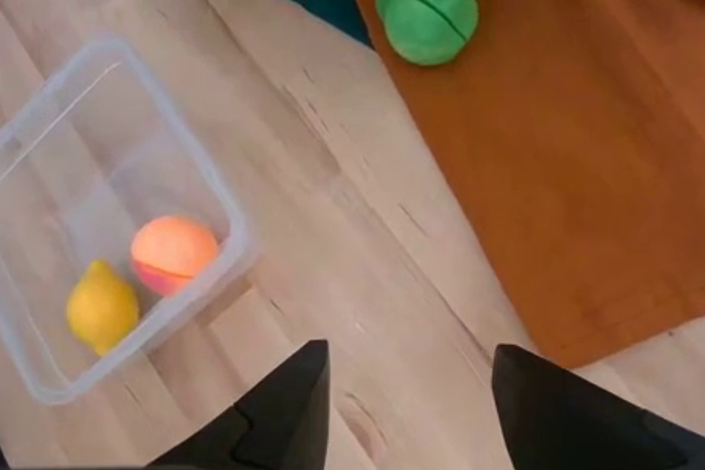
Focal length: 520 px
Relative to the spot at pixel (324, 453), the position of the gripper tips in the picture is higher.
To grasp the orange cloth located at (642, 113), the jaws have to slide right.
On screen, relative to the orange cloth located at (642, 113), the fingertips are lower.
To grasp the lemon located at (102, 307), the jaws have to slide left.
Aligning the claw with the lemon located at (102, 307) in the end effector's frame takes 170 millimetres left and 75 millimetres down.
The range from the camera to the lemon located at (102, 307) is 324 millimetres.
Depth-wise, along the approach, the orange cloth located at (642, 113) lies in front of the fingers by 187 millimetres.
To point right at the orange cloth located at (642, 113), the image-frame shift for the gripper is up.
